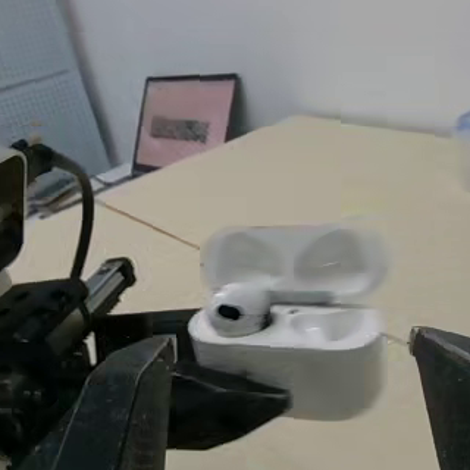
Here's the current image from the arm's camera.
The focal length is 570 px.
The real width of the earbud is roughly 18 mm.
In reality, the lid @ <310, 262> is 20 mm wide.
